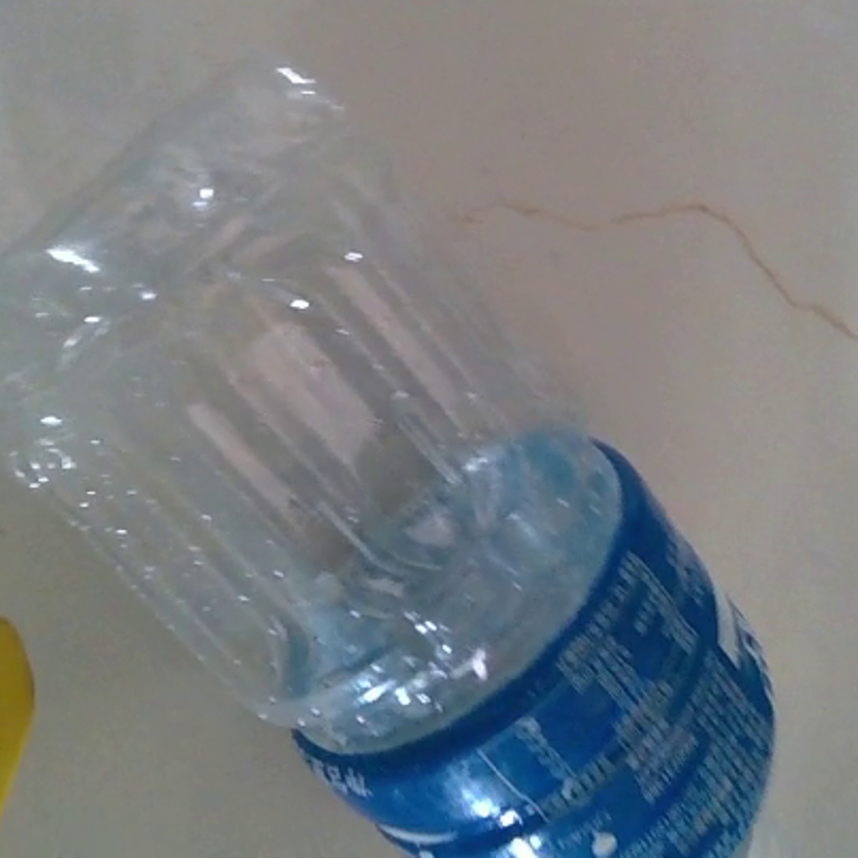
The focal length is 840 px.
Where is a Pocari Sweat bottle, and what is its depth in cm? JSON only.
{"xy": [226, 358], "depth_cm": 14.3}
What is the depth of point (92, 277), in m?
0.13
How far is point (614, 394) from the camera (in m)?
0.18
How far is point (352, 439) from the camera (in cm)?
15.3
